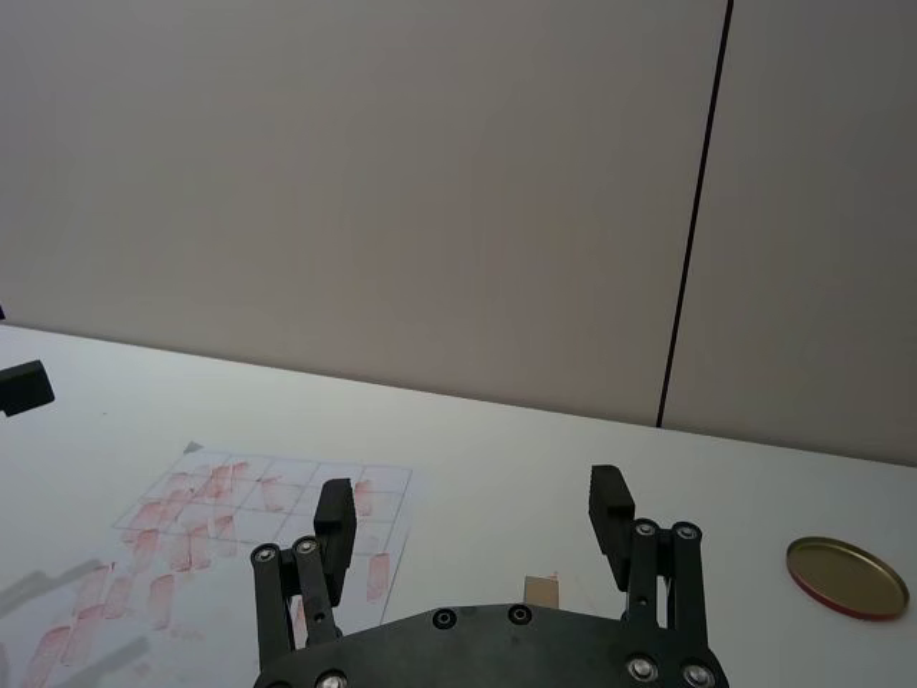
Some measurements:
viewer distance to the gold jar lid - 375 mm
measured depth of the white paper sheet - 348 mm
